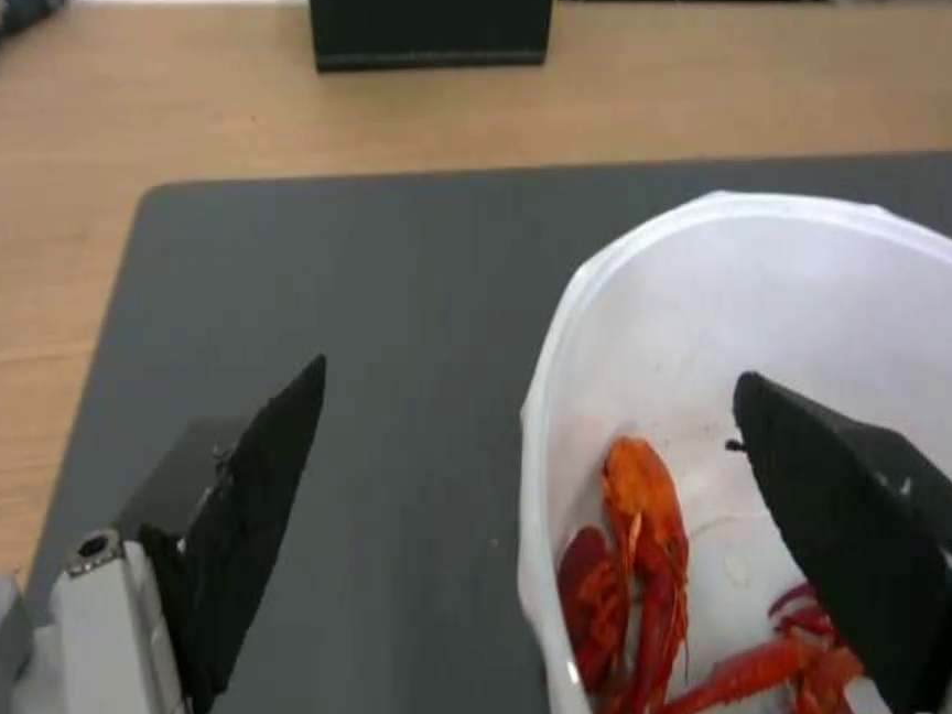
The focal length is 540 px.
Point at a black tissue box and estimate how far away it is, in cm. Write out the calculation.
Pixel: (364, 29)
Opposite edges: (313, 31), (548, 31)
Apparent size = 548 − 313 = 235 px
True size ≈ 20.2 cm
Distance from the camera = focal length × true size / apparent size = 540 × 20.2 / 235 = 46.4 cm
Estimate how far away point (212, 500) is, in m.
0.09
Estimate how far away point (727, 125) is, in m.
0.49
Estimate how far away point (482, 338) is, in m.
0.31
